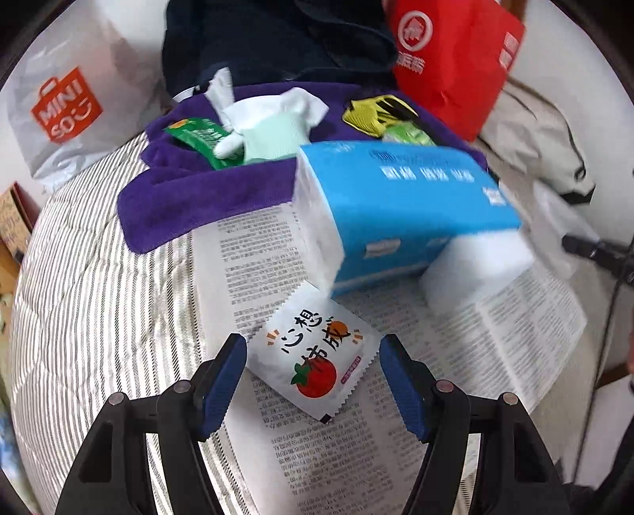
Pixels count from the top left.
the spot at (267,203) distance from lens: 179 millimetres.
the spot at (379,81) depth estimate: 272 millimetres.
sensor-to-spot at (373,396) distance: 120 millimetres.
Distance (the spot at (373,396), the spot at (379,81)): 398 millimetres.
